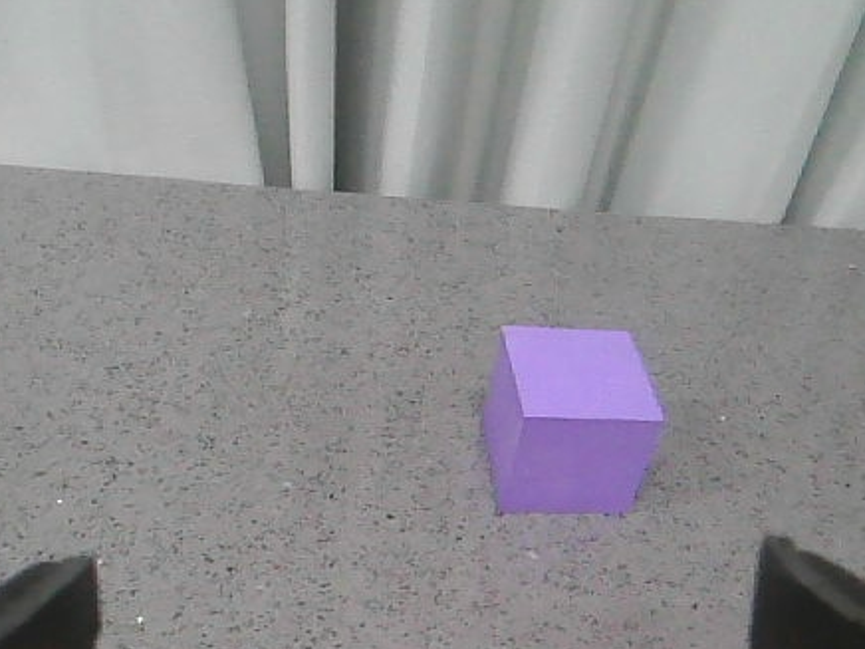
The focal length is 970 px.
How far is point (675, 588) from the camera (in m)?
0.415
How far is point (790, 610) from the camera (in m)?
0.094
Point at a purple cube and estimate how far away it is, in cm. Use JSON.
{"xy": [572, 417], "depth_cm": 39.9}
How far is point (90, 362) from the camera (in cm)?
47.9
